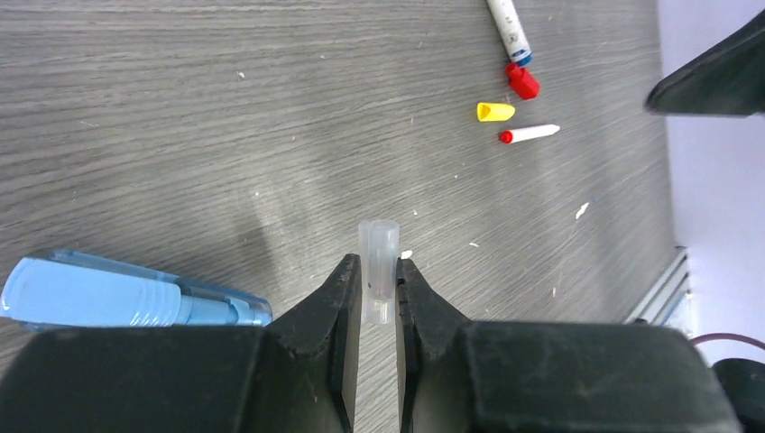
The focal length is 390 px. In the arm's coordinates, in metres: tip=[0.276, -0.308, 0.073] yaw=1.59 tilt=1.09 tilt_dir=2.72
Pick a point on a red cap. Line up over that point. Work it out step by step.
Red cap: pixel (524, 85)
Spot straight below the gripper: (305, 260)
Error right in the picture ~ 0.172 m
Error up in the picture ~ 0.127 m
Picture right, in the arm's axes = (cos(yaw), sin(yaw)) = (cos(1.59), sin(1.59)) = (-0.019, 1.000)
Picture up, in the arm's axes = (-sin(yaw), cos(yaw)) = (-1.000, -0.019)
Move = error right * picture right + error up * picture up = 0.172 * (-0.019, 1.000) + 0.127 * (-1.000, -0.019) = (-0.130, 0.170) m
Goal = tip + move = (0.276, -0.308) + (-0.130, 0.170) = (0.146, -0.138) m
Distance to move = sqrt((-0.130)**2 + 0.170**2) = 0.214 m
Lined up before the move (within 0.02 m)? 0.214 >= 0.02, so no
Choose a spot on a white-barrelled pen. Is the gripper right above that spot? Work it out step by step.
White-barrelled pen: pixel (521, 134)
Spot straight below the gripper: (305, 260)
Error right in the picture ~ 0.174 m
Error up in the picture ~ 0.090 m
Picture right, in the arm's axes = (cos(yaw), sin(yaw)) = (cos(1.59), sin(1.59)) = (-0.019, 1.000)
Picture up, in the arm's axes = (-sin(yaw), cos(yaw)) = (-1.000, -0.019)
Move = error right * picture right + error up * picture up = 0.174 * (-0.019, 1.000) + 0.090 * (-1.000, -0.019) = (-0.093, 0.172) m
Goal = tip + move = (0.276, -0.308) + (-0.093, 0.172) = (0.183, -0.136) m
Distance to move = sqrt((-0.093)**2 + 0.172**2) = 0.196 m
Lined up (within 0.02 m)? 0.196 >= 0.02, so no
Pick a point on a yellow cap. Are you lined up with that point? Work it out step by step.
Yellow cap: pixel (493, 112)
Spot straight below the gripper: (305, 260)
Error right in the picture ~ 0.137 m
Error up in the picture ~ 0.099 m
Picture right, in the arm's axes = (cos(yaw), sin(yaw)) = (cos(1.59), sin(1.59)) = (-0.019, 1.000)
Picture up, in the arm's axes = (-sin(yaw), cos(yaw)) = (-1.000, -0.019)
Move = error right * picture right + error up * picture up = 0.137 * (-0.019, 1.000) + 0.099 * (-1.000, -0.019) = (-0.102, 0.135) m
Goal = tip + move = (0.276, -0.308) + (-0.102, 0.135) = (0.174, -0.173) m
Distance to move = sqrt((-0.102)**2 + 0.135**2) = 0.169 m
Lined up (within 0.02 m)? 0.169 >= 0.02, so no
